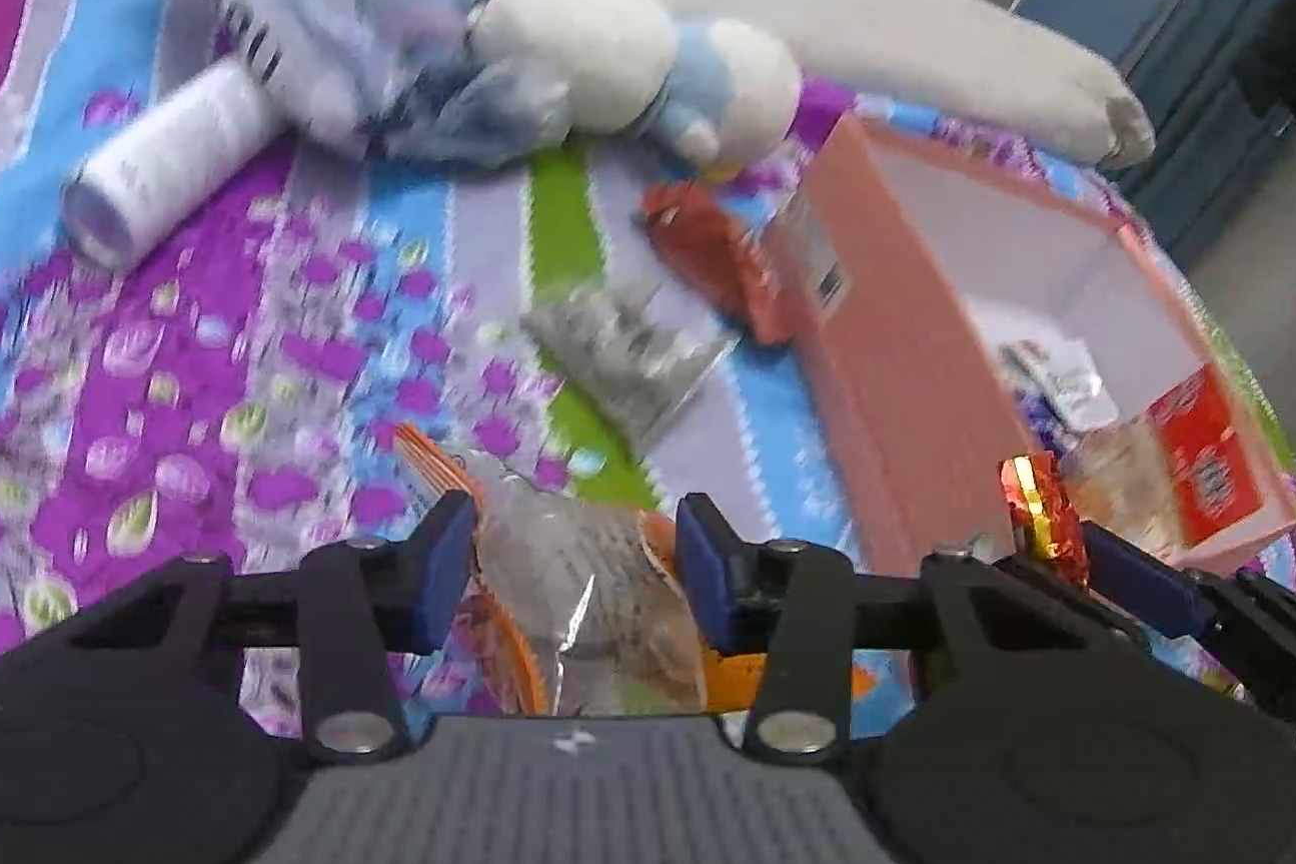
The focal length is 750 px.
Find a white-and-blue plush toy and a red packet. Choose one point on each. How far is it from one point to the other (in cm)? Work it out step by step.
White-and-blue plush toy: pixel (630, 58), depth ~ 45.1 cm
Red packet: pixel (711, 263), depth ~ 44.1 cm
Difference across the image ~ 14.0 cm
Depth difference = 45.1 - 44.1 = 1.0 cm
Straight-line distance = sqrt(difference across the image**2 + depth difference**2) = sqrt(14.0**2 + 1.0**2) = 14.0 cm
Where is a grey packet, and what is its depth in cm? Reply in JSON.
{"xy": [625, 348], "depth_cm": 37.6}
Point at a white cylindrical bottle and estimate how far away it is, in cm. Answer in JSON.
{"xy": [165, 163], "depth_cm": 32.1}
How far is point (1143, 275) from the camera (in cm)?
50.3
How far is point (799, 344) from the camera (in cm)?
44.2
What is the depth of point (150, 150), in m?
0.316
